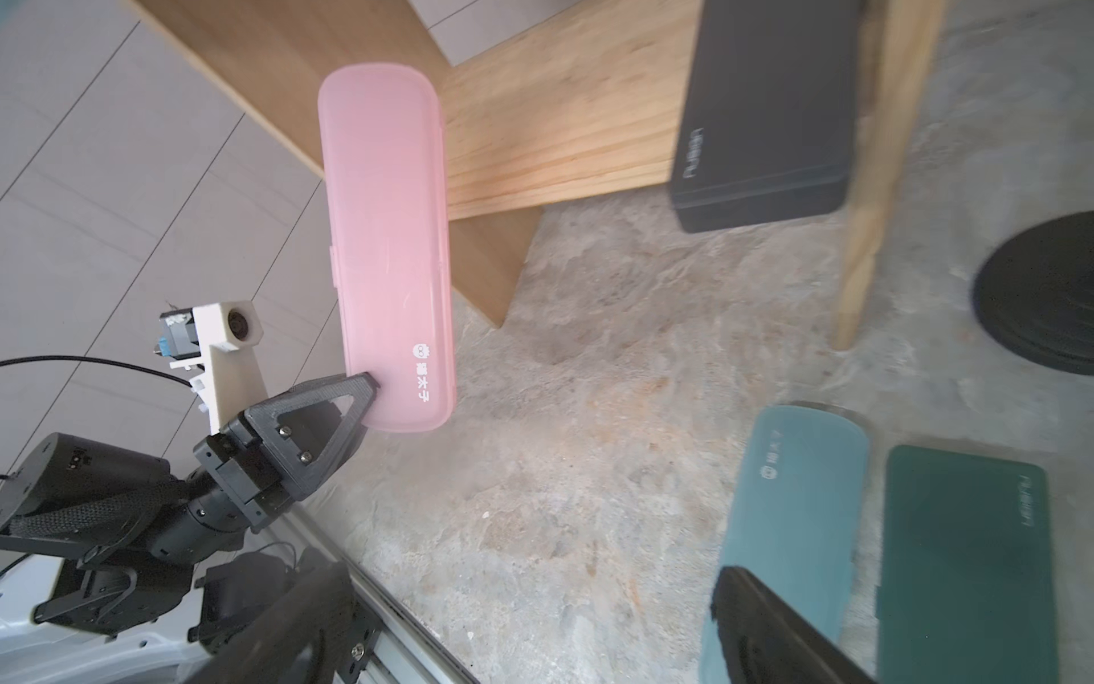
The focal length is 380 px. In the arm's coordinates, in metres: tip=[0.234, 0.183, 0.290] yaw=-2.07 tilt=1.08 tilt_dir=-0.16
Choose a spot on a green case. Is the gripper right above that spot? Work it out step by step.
Green case: pixel (966, 606)
Spot straight below the gripper: (718, 593)
Gap right in the image ≈ 0.140 m
Gap up in the image ≈ -0.006 m
Image right, in the arm's axes = (cos(yaw), sin(yaw)) = (cos(-2.07), sin(-2.07)) = (-0.479, -0.878)
Image up, in the arm's axes = (-sin(yaw), cos(yaw)) = (0.878, -0.479)
Move = gap right × image right + gap up × image up = 0.140 × (-0.479, -0.878) + (-0.006) × (0.878, -0.479) = (-0.072, -0.120) m
Goal = tip + move = (0.234, 0.183) + (-0.072, -0.120) = (0.162, 0.063) m
Distance to move = √((-0.072)² + (-0.120)²) = 0.140 m
Lined up (within 0.02 m)? 0.140 ≥ 0.02, so no
